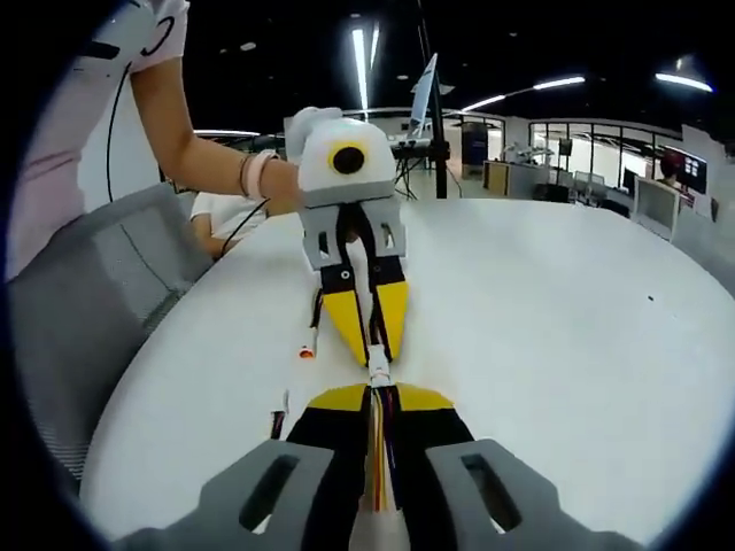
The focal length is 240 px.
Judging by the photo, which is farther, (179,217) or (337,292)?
(179,217)

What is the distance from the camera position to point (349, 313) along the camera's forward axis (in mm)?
148

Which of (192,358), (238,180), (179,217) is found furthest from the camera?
(179,217)

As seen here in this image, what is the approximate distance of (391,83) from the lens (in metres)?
3.854

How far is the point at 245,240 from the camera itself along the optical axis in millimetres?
430

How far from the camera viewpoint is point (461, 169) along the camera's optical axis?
202.85 inches

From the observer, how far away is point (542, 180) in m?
3.870

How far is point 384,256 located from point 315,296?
0.095m

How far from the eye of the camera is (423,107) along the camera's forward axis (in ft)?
1.610

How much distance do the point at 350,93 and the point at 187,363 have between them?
5938mm

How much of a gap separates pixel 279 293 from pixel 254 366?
0.102 metres

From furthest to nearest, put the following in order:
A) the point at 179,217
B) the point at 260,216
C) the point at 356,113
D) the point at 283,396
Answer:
the point at 356,113 > the point at 260,216 > the point at 179,217 > the point at 283,396

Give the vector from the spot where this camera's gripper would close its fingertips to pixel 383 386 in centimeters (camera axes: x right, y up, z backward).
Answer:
(-0.7, -0.3, 0.1)

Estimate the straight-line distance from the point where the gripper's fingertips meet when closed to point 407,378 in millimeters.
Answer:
17

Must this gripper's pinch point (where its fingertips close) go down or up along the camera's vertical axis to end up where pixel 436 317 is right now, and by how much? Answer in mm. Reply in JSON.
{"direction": "up", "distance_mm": 26}

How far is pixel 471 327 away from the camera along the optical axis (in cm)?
17.5

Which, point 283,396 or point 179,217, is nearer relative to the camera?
point 283,396

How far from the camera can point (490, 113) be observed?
478.8 cm

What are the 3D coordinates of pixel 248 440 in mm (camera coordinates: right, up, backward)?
(-72, -90, -102)

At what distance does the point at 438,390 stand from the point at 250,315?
17.9 cm

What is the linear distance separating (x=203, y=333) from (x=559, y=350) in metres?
0.306

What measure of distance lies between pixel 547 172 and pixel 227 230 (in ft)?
18.122

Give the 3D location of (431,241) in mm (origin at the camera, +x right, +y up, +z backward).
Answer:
(79, 56, -337)

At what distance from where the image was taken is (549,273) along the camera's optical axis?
23.4 cm

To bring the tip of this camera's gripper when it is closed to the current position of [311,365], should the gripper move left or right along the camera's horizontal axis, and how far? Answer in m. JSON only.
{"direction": "left", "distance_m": 0.055}

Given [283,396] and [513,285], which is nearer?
[283,396]

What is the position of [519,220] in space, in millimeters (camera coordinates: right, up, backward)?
(292, 122, -421)
